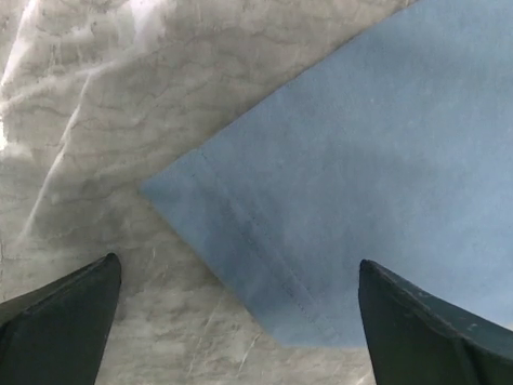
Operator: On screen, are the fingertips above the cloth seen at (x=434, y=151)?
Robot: no
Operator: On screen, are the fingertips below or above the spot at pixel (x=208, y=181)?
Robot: below
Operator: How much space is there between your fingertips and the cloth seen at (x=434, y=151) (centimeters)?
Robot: 9.2
